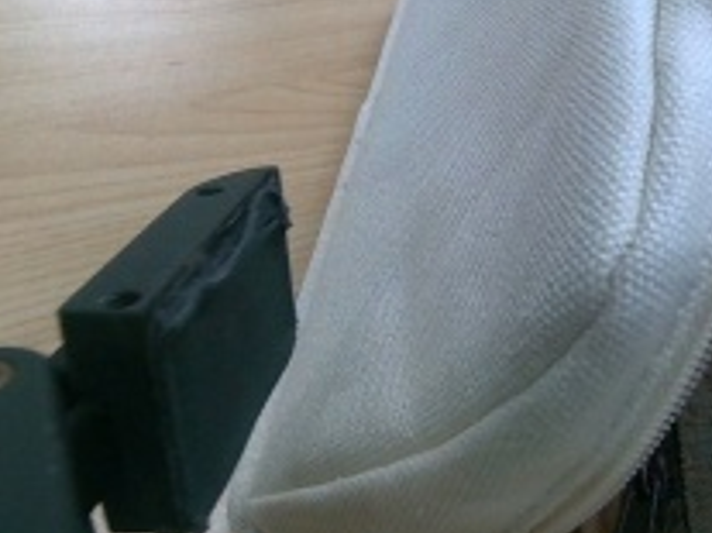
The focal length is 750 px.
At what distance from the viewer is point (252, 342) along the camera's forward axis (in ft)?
0.30

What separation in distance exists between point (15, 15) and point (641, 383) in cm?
21.8

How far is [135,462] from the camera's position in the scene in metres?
0.08

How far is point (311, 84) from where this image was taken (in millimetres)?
236

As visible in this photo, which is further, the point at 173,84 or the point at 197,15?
the point at 197,15

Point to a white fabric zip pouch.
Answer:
(552,211)

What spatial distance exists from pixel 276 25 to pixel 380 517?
0.19m

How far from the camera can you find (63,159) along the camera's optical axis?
0.20 meters

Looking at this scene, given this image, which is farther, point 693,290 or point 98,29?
point 98,29

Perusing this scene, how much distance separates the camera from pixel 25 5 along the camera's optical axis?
0.778ft

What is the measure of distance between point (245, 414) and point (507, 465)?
31mm

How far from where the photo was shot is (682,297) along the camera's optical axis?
0.08m

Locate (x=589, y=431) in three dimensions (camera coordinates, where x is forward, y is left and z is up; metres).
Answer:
(0.082, -0.026, -0.019)

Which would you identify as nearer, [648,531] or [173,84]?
[648,531]

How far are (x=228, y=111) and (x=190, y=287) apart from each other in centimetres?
15.3

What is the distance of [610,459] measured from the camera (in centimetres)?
8.2

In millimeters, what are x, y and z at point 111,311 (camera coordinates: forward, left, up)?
(72, 21, -4)

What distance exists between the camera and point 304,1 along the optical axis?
0.26m
